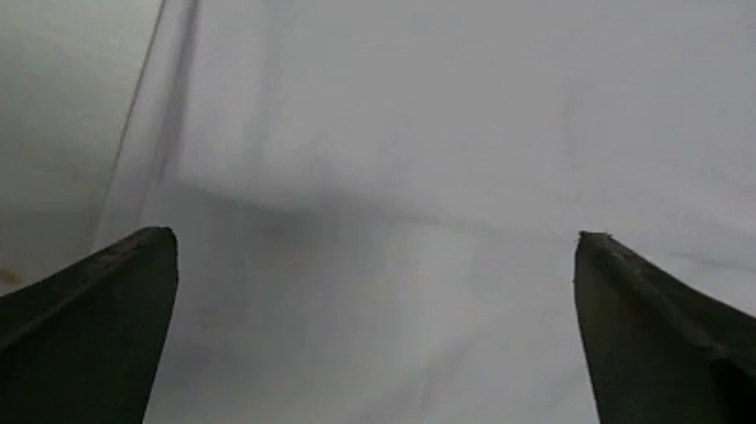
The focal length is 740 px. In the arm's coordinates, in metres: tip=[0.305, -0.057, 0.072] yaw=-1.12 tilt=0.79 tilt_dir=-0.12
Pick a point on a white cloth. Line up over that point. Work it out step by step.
White cloth: at (481, 21)
Going straight down, the gripper lands at: (274, 179)
Gap right in the picture ≈ 0.064 m
Gap up in the picture ≈ 0.040 m
Picture right, in the arm's axes = (cos(yaw), sin(yaw)) = (cos(-1.12), sin(-1.12)) = (0.436, -0.900)
Picture up, in the arm's axes = (-sin(yaw), cos(yaw)) = (0.900, 0.436)
Move = gap right · picture right + gap up · picture up = 0.064 · (0.436, -0.900) + 0.040 · (0.900, 0.436) = (0.064, -0.040) m
Goal = tip + move = (0.305, -0.057) + (0.064, -0.040) = (0.369, -0.097) m
Distance to move = √(0.064² + (-0.040)²) = 0.075 m
Lined up already (within 0.02 m)? 0.075 ≥ 0.02, so no
